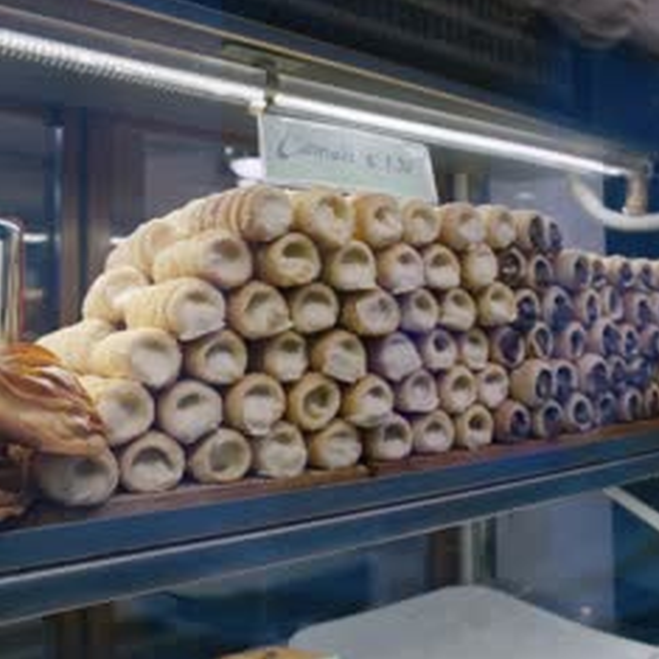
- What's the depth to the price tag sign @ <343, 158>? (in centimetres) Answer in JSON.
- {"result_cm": 89.5}
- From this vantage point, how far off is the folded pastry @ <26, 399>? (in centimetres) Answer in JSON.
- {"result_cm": 62.9}
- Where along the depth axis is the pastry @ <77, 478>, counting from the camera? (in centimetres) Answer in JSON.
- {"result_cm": 64.9}
